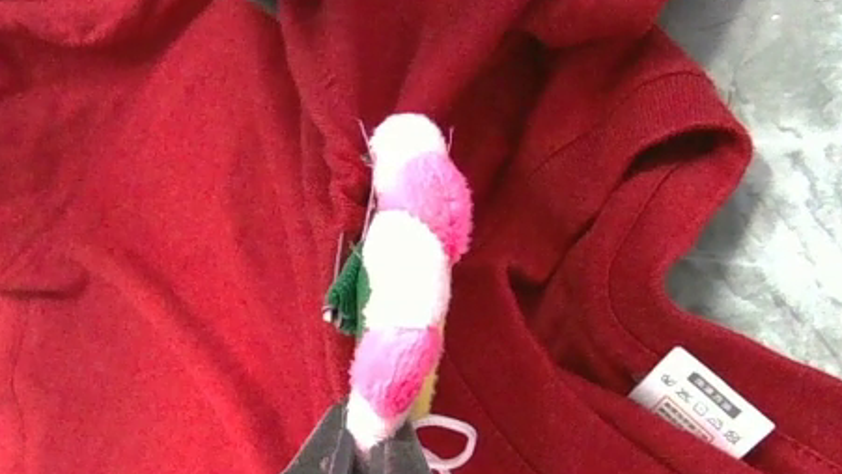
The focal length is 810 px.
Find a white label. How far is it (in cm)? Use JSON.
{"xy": [702, 402], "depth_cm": 17.2}
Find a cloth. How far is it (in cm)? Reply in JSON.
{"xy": [98, 219], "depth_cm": 34.7}
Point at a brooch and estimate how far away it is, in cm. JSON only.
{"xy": [409, 265], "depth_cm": 11.6}
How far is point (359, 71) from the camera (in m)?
0.181
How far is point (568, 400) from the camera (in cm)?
17.8
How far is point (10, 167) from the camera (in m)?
0.361
